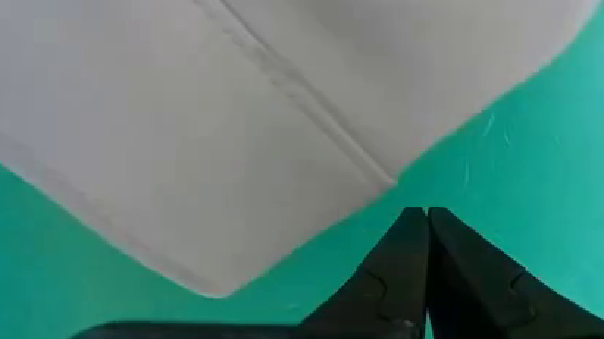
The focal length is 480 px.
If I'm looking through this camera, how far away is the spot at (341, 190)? 16.0 cm
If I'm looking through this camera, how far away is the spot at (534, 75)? 16.3 cm
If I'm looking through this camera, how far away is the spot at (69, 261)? 15.5 cm
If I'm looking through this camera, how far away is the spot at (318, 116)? 15.3 cm
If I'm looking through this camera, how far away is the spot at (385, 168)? 16.1 cm
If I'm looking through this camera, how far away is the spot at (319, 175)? 15.7 cm
